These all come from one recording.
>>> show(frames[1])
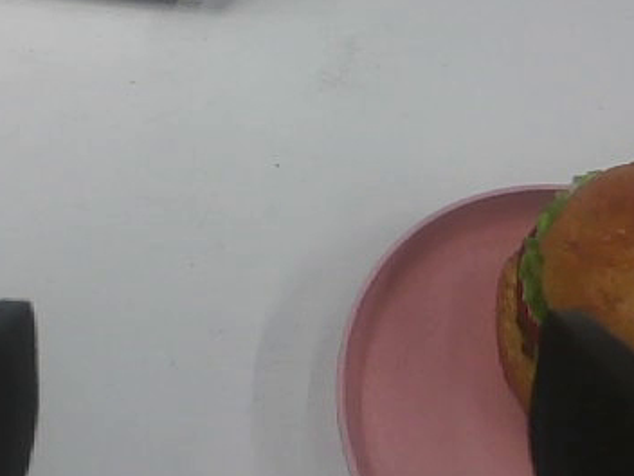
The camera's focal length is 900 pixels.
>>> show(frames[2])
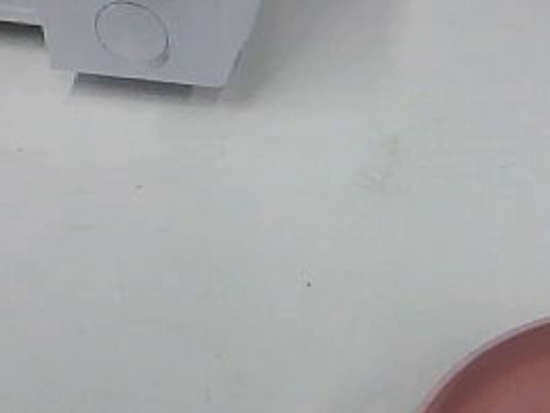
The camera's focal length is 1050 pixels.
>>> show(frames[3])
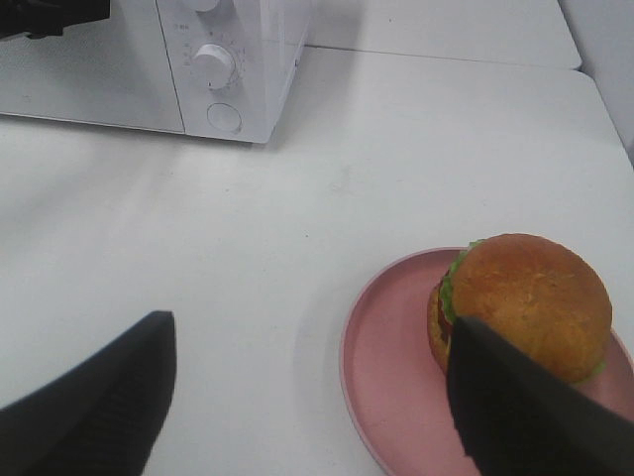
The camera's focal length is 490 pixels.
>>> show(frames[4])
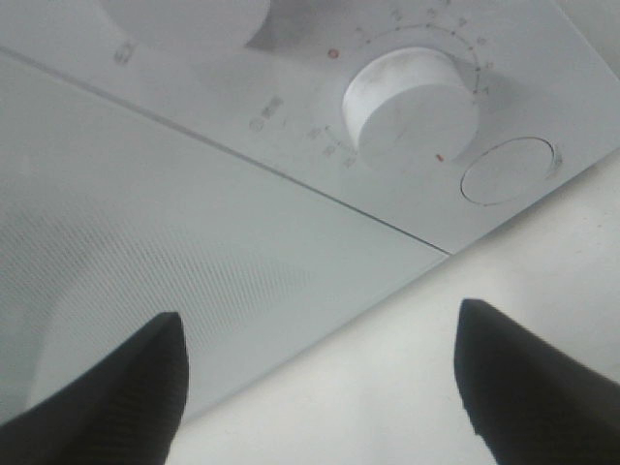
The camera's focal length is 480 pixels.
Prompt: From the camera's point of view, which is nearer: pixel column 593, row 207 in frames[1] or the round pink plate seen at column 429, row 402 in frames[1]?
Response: pixel column 593, row 207 in frames[1]

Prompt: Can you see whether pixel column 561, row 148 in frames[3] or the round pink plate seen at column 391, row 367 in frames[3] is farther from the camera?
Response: pixel column 561, row 148 in frames[3]

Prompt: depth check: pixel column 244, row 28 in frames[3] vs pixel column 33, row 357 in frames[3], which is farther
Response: pixel column 244, row 28 in frames[3]

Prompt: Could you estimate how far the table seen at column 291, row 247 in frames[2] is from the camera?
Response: 479mm

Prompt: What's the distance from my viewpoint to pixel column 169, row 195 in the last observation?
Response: 163mm

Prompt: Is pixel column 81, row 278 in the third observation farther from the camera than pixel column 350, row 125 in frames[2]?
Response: no

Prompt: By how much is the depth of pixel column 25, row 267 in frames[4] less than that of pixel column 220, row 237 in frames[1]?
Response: 259mm

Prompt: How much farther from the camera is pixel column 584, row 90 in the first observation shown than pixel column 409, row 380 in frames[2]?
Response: 78mm

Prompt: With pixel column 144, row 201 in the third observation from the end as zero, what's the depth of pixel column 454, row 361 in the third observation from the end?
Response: -69mm

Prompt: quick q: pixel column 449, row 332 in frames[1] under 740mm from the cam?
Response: yes

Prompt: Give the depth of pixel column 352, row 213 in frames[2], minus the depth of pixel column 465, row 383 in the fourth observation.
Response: 382mm

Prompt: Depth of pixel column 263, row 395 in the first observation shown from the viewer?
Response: 389mm

